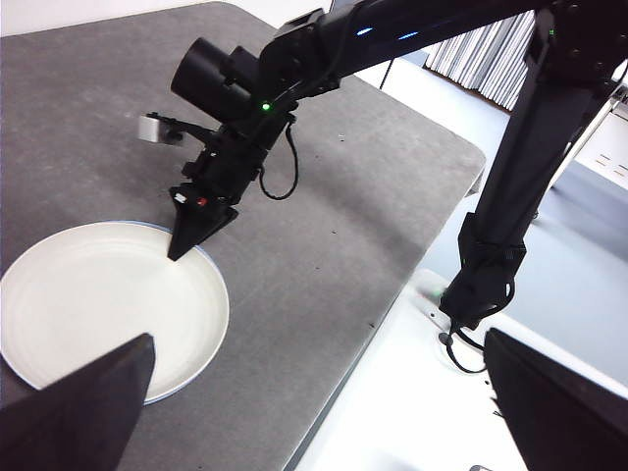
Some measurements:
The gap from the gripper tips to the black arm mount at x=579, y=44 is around 37.3 centimeters.
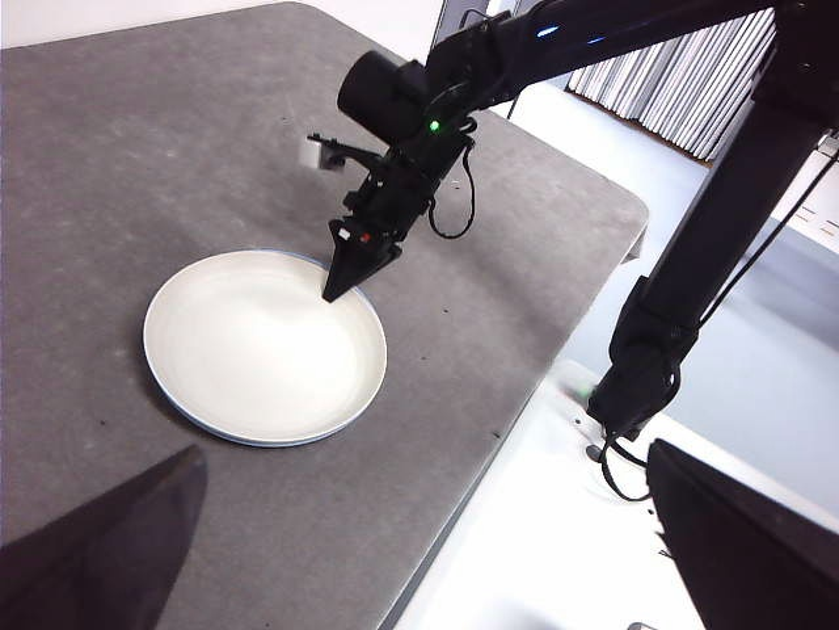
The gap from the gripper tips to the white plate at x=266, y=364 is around 43.4 centimeters.
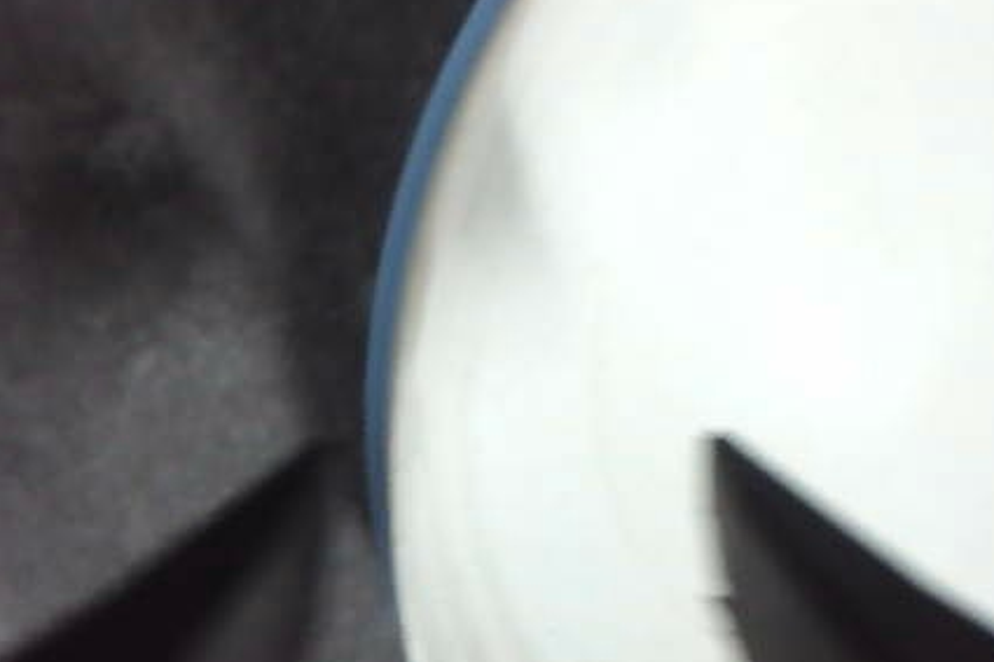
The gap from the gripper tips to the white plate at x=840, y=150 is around 9.3 centimeters.
